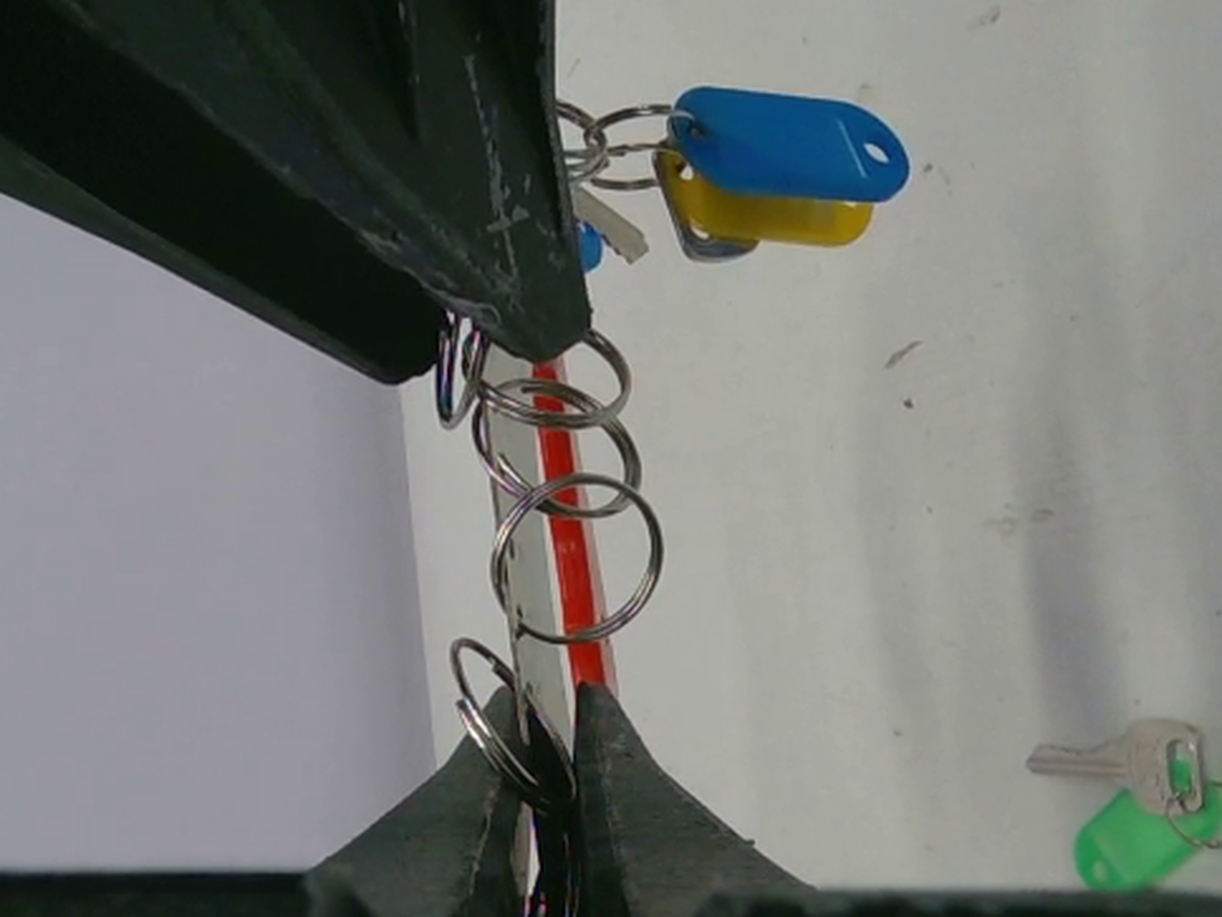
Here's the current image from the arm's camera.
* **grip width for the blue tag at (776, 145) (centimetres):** 1.7
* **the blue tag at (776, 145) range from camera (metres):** 0.165
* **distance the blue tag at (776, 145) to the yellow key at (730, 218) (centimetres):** 1.4
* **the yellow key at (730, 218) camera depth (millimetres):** 172
